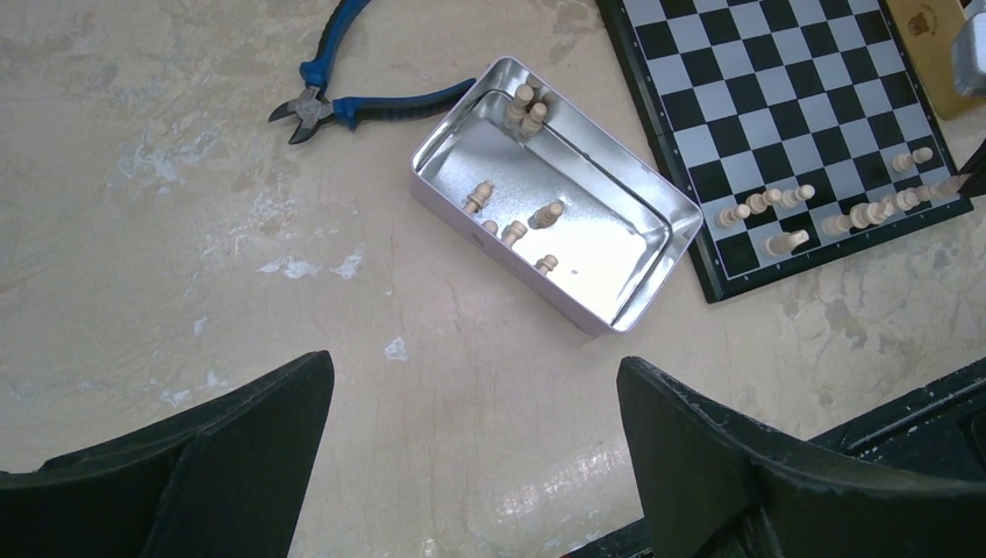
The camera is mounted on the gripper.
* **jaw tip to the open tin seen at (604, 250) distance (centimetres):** 27.1
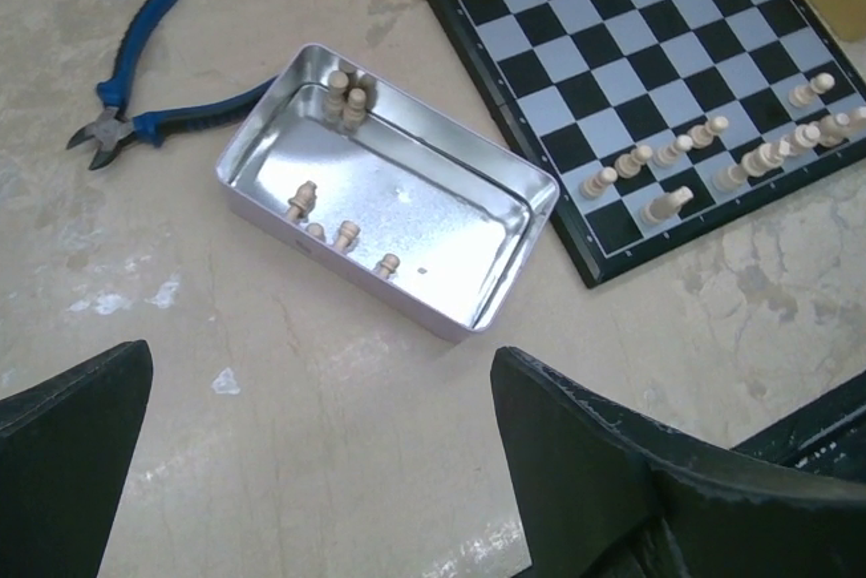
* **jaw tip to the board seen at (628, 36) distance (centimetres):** 40.9
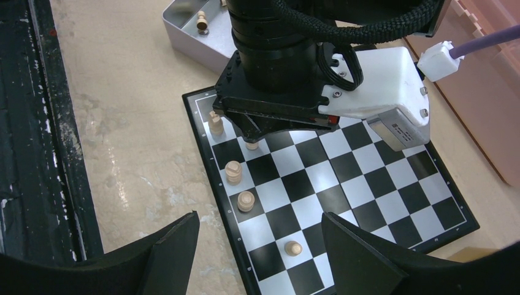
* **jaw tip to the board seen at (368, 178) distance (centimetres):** 21.7
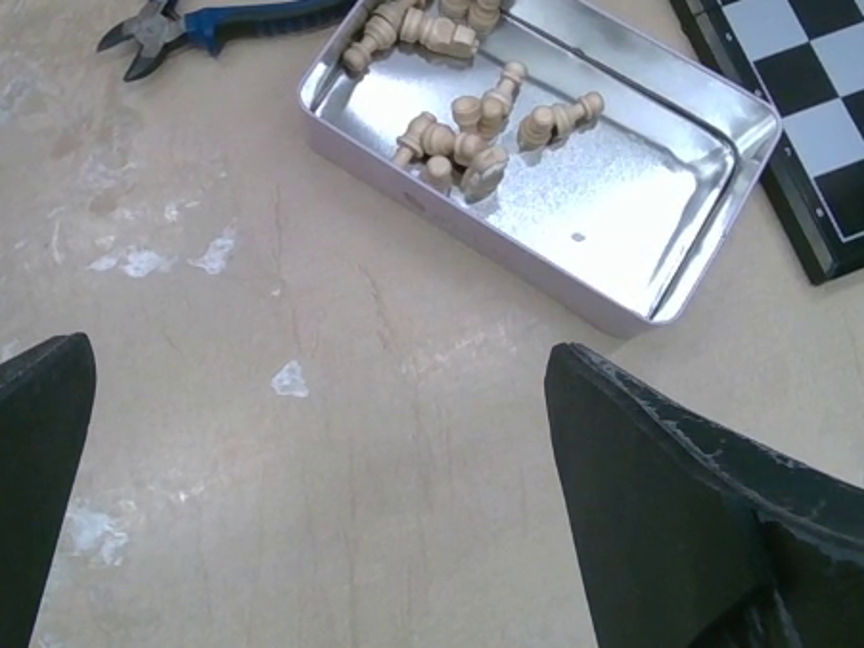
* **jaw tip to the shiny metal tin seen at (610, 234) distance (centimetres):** 28.1
